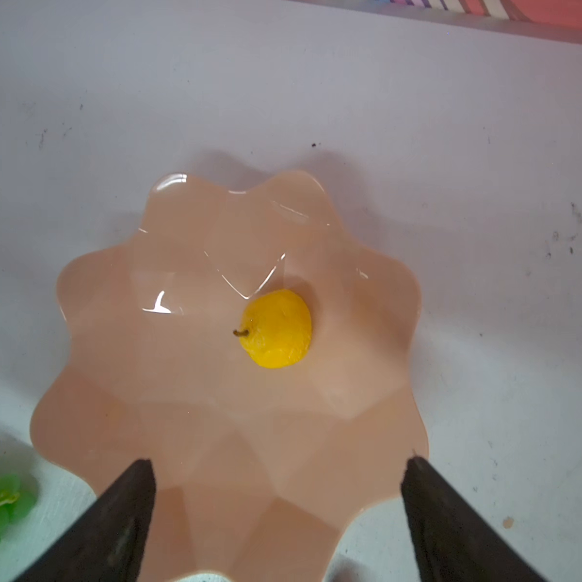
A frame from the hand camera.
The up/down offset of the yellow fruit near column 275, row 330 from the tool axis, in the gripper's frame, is 1.2 in down.
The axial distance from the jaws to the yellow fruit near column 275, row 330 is 4.6 in.
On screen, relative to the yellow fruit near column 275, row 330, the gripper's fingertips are lower.
